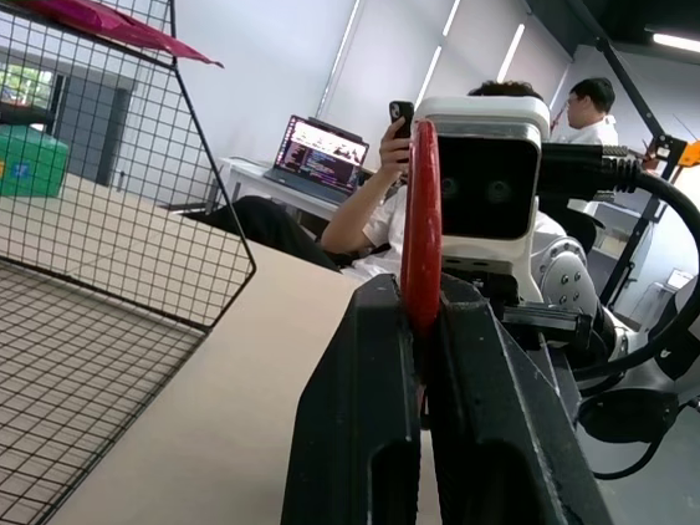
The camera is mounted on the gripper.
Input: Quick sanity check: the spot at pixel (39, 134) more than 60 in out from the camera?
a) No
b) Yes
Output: a) No
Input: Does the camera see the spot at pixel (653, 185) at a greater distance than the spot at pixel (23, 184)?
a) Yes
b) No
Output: b) No
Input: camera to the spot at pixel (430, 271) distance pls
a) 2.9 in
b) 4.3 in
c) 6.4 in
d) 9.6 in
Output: a) 2.9 in
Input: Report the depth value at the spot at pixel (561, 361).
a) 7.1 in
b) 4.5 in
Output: a) 7.1 in
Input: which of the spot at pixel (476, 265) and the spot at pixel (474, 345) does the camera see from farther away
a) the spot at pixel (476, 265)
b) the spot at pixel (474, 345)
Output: a) the spot at pixel (476, 265)
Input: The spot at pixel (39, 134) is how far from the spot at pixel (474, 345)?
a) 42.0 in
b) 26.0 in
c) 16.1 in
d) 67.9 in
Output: b) 26.0 in
